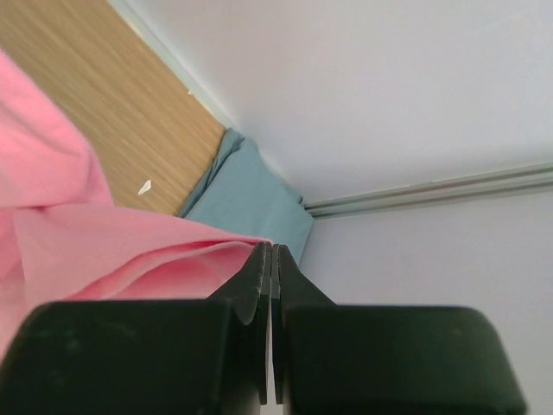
depth from camera for the spot at pixel (476,264)
A) 9.7 inches B) 38.4 inches C) 76.4 inches D) 19.3 inches
Answer: D
Give the depth of the spot at pixel (495,322) relative to the camera.
A) 25.8 inches B) 17.0 inches
Answer: B
Please tell me the depth of the spot at pixel (232,207) as seen from the camera.
A) 22.5 inches B) 102.4 inches C) 10.5 inches D) 48.0 inches
Answer: A
